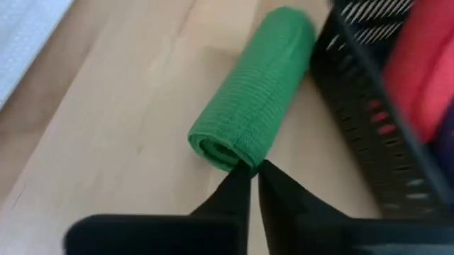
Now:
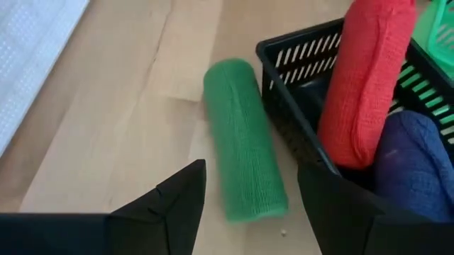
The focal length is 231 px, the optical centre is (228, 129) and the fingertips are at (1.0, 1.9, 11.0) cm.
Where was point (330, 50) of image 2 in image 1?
[396, 15]
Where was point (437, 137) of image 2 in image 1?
out of view
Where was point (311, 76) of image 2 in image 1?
[373, 41]
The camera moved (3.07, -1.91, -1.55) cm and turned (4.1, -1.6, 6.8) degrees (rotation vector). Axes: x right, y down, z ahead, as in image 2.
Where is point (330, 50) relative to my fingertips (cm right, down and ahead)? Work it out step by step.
In image 1: (396, 15)
Lens distortion: small
Corrected for the turn = (396, 15) rotated by (-4.1, 1.6, -6.8) degrees = (386, 14)
Parallax in x = 386 - 330 = 56 px
Pixels from centre = 386 - 228 = 158 px
Depth = (focal length · move right - pixels from centre · move ahead) / parallax = (231 · 3.07 - 158 · (-1.55)) / 56 = (709.17 - (-244.9)) / 56 = 954.07 / 56 = 17.0 cm
Right of the camera = (x - centre x) · depth / focal length = (330 - 228) · 17.0 / 231 = 7.5 cm
Down from the camera = (y - centre y) · depth / focal length = (50 - 129) · 17.0 / 231 = -5.8 cm
Offset = (right, down, depth) - fingertips = (7.5, -5.8, 17.0) - (1.0, 1.9, 11.0) = (6.5, -7.7, 6.0) cm
Between the fingers? no
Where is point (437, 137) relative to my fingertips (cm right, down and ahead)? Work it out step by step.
In image 1: out of view, so can't triangulate
Depth by eye ≈ 14.0 cm
Right of the camera ≈ 12.8 cm
Down from the camera ≈ 0.4 cm
Offset = (right, down, depth) - fingertips = (12.8, 0.4, 14.0) - (1.0, 1.9, 11.0) = (11.8, -1.5, 3.0) cm
Between the fingers? no
